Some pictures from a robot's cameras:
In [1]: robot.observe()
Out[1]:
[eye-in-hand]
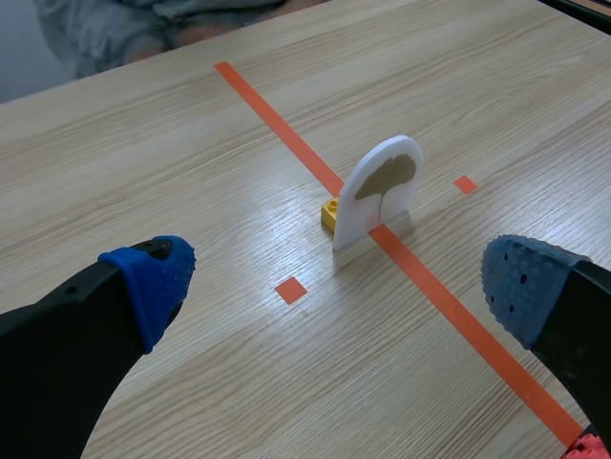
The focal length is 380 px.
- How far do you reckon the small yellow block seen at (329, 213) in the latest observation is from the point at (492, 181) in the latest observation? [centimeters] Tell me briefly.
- It comes to 18.8 centimeters.
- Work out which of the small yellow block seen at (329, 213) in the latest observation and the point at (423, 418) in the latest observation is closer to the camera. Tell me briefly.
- The point at (423, 418) in the latest observation is in front.
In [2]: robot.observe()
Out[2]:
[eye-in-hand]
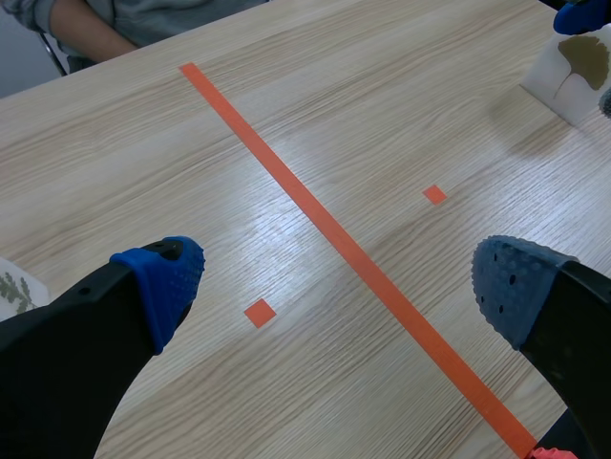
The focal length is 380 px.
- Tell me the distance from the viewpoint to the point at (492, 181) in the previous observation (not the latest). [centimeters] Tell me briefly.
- 39.4 centimeters or so.
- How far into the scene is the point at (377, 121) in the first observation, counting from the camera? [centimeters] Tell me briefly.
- About 43.7 centimeters from the camera.
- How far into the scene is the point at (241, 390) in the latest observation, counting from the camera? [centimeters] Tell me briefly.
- I'd say 29.0 centimeters.
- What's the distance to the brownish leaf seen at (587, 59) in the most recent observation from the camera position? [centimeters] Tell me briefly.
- It's 41.1 centimeters away.
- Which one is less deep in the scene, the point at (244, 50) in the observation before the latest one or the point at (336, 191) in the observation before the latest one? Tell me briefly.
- I'd say the point at (336, 191) in the observation before the latest one.
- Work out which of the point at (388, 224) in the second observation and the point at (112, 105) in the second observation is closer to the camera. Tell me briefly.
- The point at (388, 224) in the second observation is closest.
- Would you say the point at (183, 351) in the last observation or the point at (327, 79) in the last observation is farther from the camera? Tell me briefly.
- It would be the point at (327, 79) in the last observation.
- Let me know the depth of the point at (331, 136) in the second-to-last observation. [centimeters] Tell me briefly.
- Somewhere near 42.1 centimeters.
